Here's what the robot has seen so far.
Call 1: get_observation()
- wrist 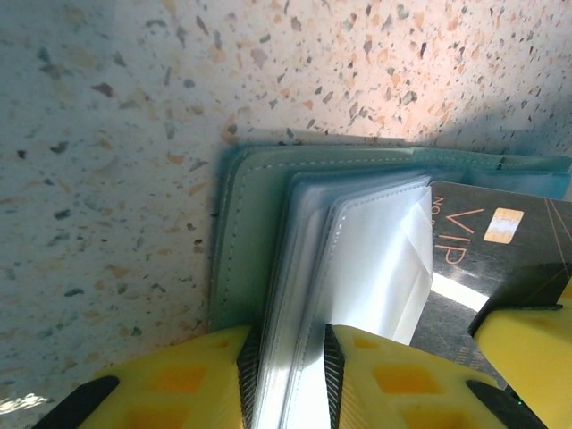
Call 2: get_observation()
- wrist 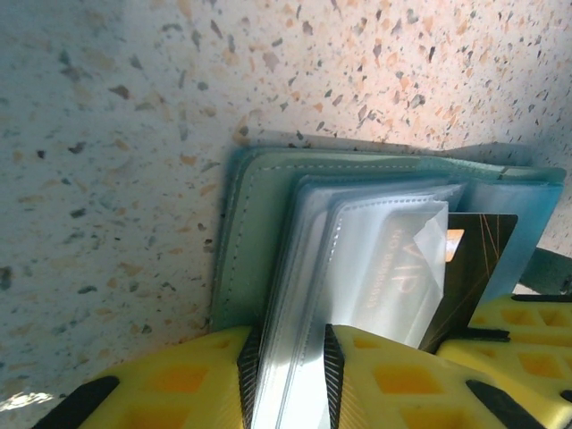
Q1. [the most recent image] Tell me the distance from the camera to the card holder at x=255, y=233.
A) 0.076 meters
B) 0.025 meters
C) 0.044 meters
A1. A

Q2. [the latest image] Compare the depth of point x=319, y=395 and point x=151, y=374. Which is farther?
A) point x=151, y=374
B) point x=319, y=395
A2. B

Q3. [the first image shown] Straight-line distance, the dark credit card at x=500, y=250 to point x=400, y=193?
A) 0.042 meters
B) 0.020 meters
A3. A

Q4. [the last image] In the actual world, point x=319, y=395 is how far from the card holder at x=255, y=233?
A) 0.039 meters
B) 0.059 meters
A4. B

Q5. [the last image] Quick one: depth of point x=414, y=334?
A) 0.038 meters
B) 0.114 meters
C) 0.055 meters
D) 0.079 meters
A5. B

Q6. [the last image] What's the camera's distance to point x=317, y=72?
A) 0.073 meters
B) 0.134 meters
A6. A

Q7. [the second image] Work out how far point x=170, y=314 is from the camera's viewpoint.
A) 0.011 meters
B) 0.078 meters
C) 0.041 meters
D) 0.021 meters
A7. B

